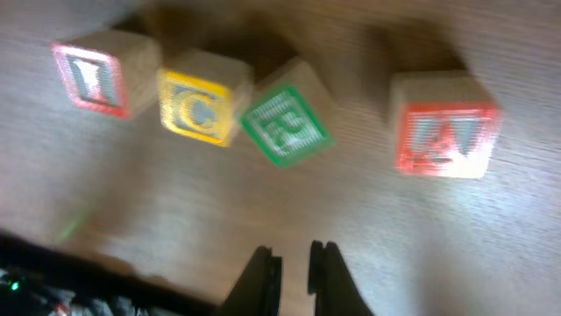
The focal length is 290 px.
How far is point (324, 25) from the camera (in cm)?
11.9
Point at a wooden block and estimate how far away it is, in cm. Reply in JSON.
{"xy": [207, 79], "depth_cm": 11.8}
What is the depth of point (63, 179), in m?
0.231
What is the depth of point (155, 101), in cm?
16.3
